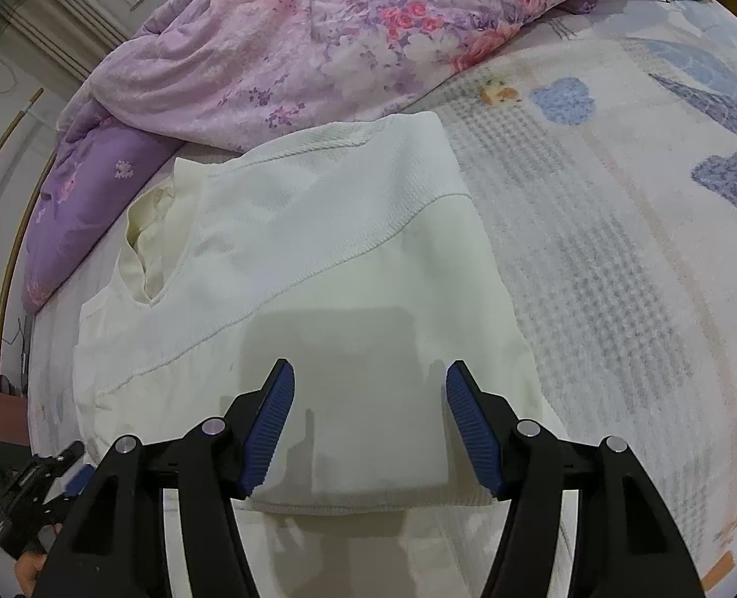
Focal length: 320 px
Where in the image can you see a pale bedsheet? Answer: (x=625, y=259)
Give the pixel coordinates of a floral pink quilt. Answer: (x=342, y=28)
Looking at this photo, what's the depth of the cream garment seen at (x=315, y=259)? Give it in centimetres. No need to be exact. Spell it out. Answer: Nineteen centimetres
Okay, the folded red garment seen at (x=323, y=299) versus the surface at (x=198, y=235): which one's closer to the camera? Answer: Not in the image
